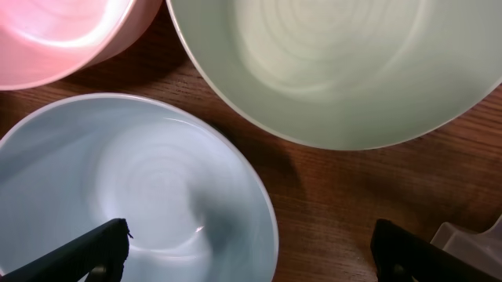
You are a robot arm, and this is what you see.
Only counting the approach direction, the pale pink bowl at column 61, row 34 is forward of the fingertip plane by 2.6 in.
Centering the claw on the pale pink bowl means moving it 3.7 in to the left and 2.6 in up.
